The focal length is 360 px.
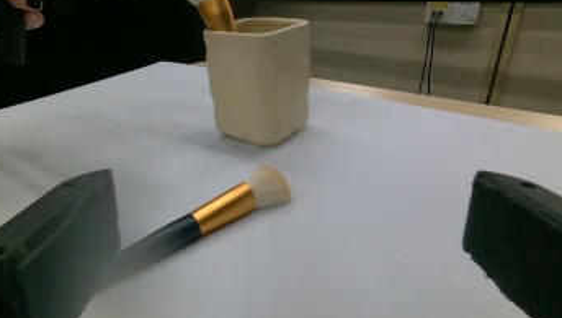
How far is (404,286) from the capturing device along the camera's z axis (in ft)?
0.665

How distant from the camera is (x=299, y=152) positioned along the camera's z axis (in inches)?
13.46

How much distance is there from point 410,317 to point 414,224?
0.249 feet

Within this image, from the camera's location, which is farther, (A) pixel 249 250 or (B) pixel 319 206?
(B) pixel 319 206

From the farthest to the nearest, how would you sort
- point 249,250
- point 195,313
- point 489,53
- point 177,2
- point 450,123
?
point 489,53 → point 177,2 → point 450,123 → point 249,250 → point 195,313

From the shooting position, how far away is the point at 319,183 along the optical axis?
0.295 meters

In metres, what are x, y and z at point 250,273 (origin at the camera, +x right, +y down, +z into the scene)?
(-0.019, 0.069, 0.213)

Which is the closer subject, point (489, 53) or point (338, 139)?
point (338, 139)

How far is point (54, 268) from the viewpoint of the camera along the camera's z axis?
0.060m

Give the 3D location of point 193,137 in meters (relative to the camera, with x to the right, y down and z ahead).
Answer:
(-0.095, -0.023, 0.381)

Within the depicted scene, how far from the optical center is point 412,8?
4.541 ft

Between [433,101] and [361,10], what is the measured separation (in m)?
1.133

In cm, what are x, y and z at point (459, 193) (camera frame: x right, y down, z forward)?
(13.5, 2.6, 27.7)

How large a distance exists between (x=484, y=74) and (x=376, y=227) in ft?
4.434

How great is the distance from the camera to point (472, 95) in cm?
140.6

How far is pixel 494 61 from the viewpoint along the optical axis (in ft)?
4.341

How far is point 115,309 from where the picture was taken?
0.631 ft

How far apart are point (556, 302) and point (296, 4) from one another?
172.7 centimetres

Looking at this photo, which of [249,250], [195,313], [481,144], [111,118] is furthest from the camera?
[111,118]

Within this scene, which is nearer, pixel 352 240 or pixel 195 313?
pixel 195 313

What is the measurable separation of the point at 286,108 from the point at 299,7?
1448mm

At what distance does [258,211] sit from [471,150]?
8.13 inches

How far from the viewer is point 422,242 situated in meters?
0.233
